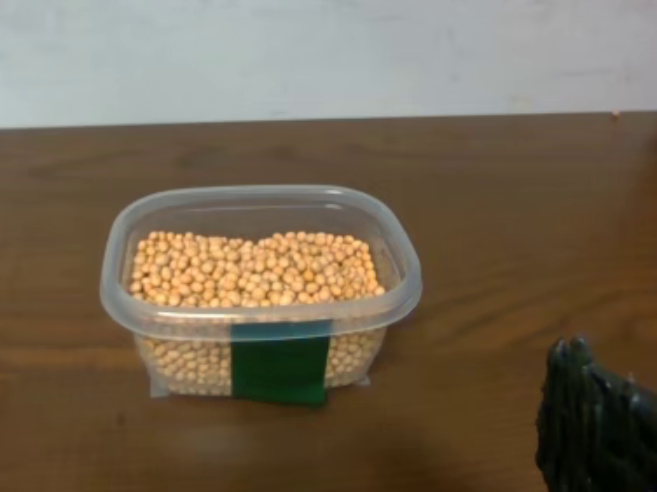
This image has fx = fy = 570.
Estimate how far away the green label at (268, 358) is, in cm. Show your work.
Real span ≈ 4.6 cm
Opposite edges: (232, 356), (326, 363)
Span in pixels = √((326 − 232)² + (363 − 356)²) = 94 px
Distance from the camera = focal length × real span ÷ span in pixels = 570 × 4.6 ÷ 94 = 27.9 cm
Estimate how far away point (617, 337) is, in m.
0.337
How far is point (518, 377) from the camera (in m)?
0.311
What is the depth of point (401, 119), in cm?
62.1
